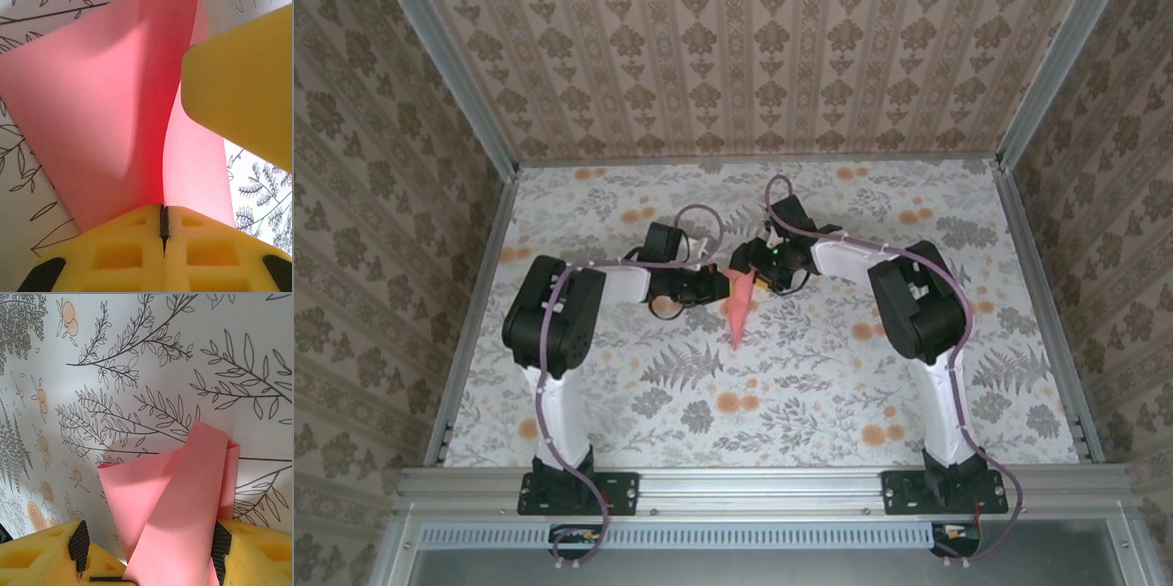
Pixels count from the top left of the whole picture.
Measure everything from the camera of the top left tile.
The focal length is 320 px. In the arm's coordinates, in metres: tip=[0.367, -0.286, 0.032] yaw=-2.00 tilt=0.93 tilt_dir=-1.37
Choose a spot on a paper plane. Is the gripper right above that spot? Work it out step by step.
Paper plane: pixel (98, 90)
Going straight down, the gripper lands at: (131, 212)
Error right in the image ≈ -0.021 m
Error up in the image ≈ 0.038 m
Image right, in the arm's axes = (cos(yaw), sin(yaw)) = (cos(-2.00), sin(-2.00)) = (-0.416, -0.909)
Image up, in the arm's axes = (-sin(yaw), cos(yaw)) = (0.909, -0.416)
Move = error right * image right + error up * image up = -0.021 * (-0.416, -0.909) + 0.038 * (0.909, -0.416) = (0.043, 0.003) m
New position = tip + move = (0.367, -0.286) + (0.043, 0.003) = (0.410, -0.283) m
Distance to move = sqrt(0.043^2 + 0.003^2) = 0.043 m
Lined up (within 0.02 m)? 0.043 >= 0.02, so no
